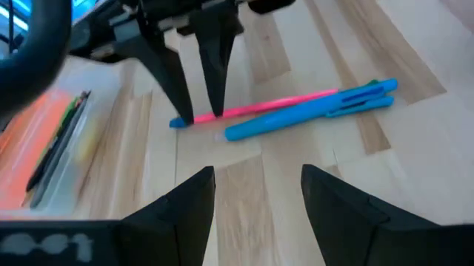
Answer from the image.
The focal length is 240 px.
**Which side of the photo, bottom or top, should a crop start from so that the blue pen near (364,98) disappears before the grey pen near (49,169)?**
top

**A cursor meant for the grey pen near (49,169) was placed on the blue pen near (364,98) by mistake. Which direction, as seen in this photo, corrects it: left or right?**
left

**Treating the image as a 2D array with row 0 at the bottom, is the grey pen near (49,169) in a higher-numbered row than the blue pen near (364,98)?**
no

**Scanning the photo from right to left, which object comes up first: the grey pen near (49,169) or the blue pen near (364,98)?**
the blue pen

